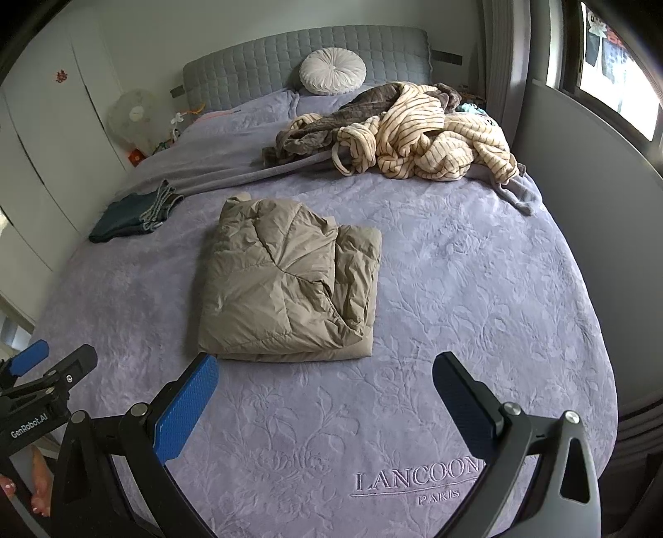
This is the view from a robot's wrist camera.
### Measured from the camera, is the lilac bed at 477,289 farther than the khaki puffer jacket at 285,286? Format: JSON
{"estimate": true}

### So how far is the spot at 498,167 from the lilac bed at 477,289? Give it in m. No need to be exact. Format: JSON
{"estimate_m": 0.39}

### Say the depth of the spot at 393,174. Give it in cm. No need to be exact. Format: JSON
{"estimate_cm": 65}

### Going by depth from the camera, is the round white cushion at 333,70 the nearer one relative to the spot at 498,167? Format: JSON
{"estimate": false}

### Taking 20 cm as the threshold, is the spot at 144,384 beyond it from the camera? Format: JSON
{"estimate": true}

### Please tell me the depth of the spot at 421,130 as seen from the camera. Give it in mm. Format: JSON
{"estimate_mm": 539}

